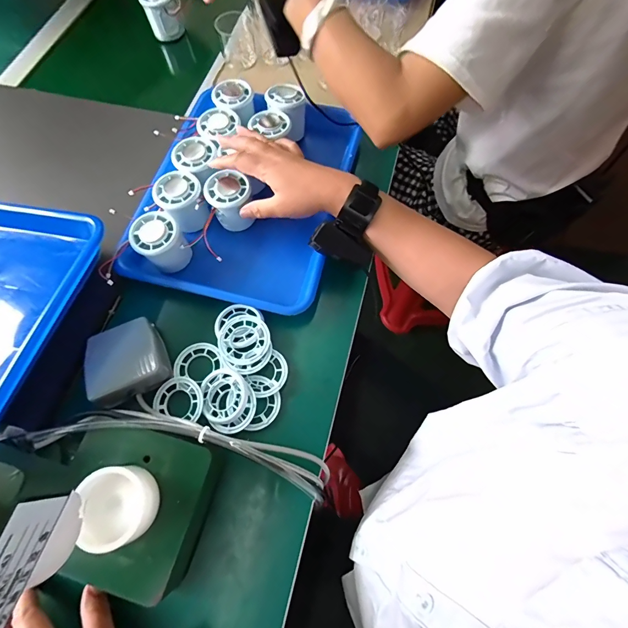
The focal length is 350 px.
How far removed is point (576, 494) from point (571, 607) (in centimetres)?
6.6

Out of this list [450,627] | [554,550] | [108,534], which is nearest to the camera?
[554,550]

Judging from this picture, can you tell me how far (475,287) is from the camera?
1.121 feet

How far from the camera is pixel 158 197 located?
42.1 centimetres

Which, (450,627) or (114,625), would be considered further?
(114,625)

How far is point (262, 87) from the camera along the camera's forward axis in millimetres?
590

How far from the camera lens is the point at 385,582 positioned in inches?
12.85

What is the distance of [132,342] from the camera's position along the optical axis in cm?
38.6

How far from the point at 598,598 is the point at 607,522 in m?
0.046

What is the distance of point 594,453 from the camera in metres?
0.201

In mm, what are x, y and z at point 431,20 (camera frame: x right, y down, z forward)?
(125, -313, 372)

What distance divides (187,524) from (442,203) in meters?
0.665

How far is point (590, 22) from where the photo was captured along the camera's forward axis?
371 mm

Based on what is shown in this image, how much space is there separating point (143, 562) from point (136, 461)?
80 mm

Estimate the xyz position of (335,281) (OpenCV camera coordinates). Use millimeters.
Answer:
(27, -42, 453)

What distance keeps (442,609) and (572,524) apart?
0.109 metres

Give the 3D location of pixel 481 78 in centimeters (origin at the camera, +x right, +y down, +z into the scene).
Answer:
(17.5, -24.6, 36.6)

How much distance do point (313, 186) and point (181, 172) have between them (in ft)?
0.571

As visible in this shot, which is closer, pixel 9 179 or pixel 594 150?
pixel 594 150

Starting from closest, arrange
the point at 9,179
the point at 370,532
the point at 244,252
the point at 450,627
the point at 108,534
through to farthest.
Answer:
the point at 450,627 < the point at 108,534 < the point at 370,532 < the point at 244,252 < the point at 9,179

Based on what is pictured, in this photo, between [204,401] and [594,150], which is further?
[594,150]

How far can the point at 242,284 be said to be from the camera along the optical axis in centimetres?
45.8

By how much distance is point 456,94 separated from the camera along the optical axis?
0.371 m
